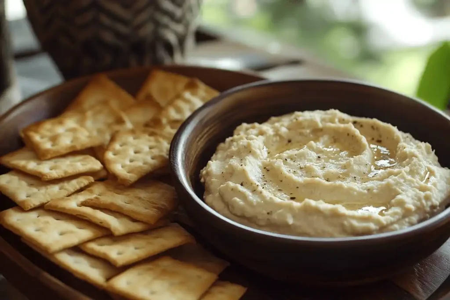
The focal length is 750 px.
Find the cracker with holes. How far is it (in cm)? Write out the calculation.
Position in the image: (99, 213)
Endpoints: (52, 200), (166, 224)
Size in the image = √((166 − 52)² + (224 − 200)²) = 116 px
Physical size ≈ 5.8 cm
Depth = focal length × physical size ÷ size in the image = 750 × 5.8 ÷ 116 = 37.5 cm
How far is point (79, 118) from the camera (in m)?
0.456
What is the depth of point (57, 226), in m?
0.365
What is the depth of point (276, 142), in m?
0.406
